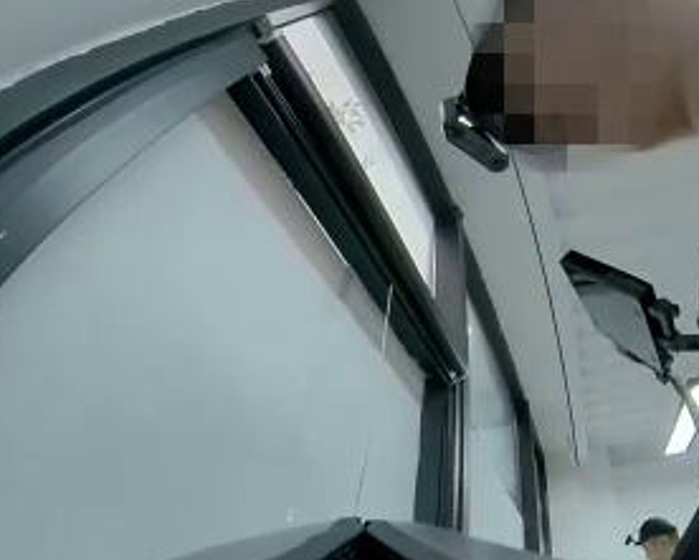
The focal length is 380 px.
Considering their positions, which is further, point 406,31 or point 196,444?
point 406,31

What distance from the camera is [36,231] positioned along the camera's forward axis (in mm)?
229

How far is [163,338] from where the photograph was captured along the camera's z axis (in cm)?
37.4

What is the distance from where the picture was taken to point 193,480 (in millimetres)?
346

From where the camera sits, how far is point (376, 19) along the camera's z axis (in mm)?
1229

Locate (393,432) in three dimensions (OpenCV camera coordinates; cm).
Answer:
(9.3, 32.1, 75.9)

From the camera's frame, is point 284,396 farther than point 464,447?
No

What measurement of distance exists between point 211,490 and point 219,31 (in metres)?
0.537

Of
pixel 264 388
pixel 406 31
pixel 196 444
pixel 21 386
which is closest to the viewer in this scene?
pixel 21 386

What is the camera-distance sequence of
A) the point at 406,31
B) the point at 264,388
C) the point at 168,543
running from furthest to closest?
the point at 406,31 → the point at 264,388 → the point at 168,543

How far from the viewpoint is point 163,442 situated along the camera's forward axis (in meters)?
0.333

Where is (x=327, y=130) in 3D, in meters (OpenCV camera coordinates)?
(-0.035, -0.240, 0.607)

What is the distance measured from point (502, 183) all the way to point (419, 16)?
29.34 inches

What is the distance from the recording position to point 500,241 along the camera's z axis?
1.765 metres

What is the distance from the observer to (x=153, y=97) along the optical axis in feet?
1.130

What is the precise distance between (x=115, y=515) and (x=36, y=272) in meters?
0.216

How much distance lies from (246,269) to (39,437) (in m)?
0.327

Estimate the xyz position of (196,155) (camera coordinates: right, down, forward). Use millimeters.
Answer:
(-199, -166, 485)

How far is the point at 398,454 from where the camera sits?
75.6cm

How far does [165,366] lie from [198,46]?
366mm

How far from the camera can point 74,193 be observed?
260 millimetres

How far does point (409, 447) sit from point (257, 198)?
0.617m
